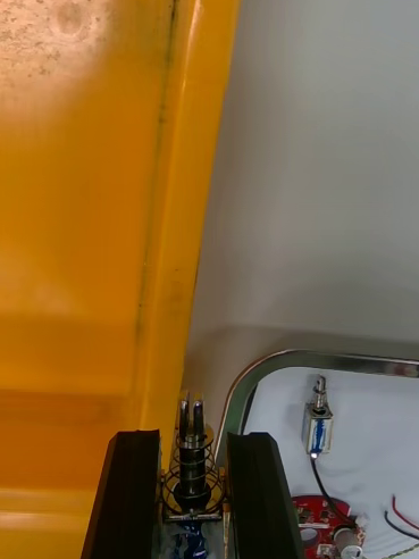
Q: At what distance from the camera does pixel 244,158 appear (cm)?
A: Around 23.3 centimeters.
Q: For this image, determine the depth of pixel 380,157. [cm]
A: Around 24.0 centimeters.
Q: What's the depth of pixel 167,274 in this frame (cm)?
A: Around 18.2 centimeters.
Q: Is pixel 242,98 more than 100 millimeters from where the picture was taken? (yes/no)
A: Yes.
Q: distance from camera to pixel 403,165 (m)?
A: Around 0.244 meters.
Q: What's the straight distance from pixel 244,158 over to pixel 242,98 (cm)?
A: Around 3.1 centimeters.
